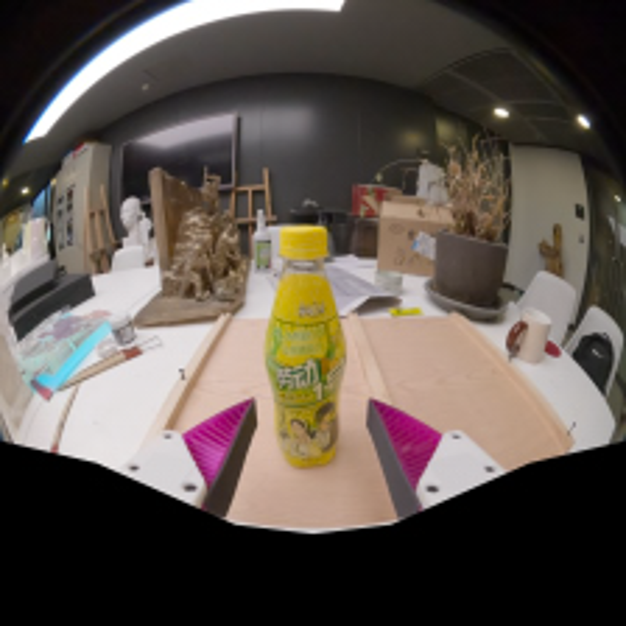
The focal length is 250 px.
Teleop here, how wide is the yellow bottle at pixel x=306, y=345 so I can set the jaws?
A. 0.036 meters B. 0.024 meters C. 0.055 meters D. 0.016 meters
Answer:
C. 0.055 meters
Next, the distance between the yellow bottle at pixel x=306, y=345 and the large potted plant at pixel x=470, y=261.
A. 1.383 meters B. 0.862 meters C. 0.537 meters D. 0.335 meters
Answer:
C. 0.537 meters
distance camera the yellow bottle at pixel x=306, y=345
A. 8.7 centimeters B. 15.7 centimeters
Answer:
B. 15.7 centimeters
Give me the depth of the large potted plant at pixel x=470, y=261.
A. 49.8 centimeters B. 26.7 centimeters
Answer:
A. 49.8 centimeters
